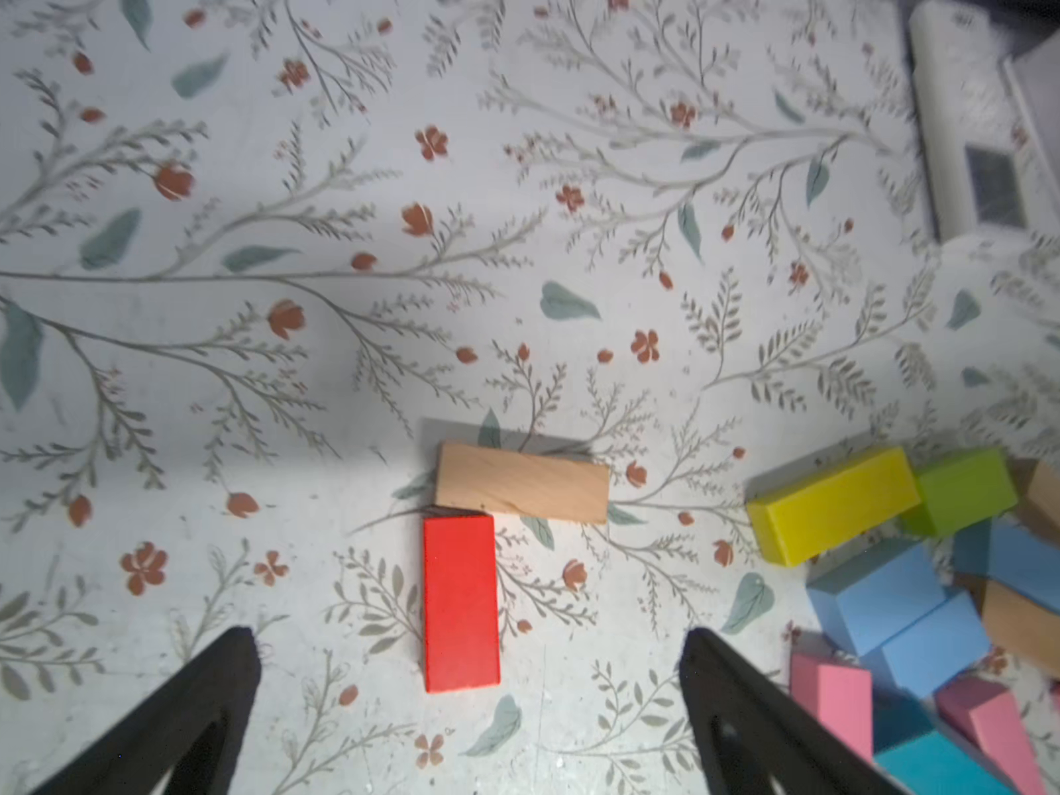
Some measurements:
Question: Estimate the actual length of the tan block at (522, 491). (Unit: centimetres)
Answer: 7.6 centimetres.

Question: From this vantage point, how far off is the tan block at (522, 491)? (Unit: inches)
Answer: 7.4 inches.

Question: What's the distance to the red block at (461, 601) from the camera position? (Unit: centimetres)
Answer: 17.5 centimetres.

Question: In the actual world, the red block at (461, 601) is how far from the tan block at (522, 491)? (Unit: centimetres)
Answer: 4.7 centimetres.

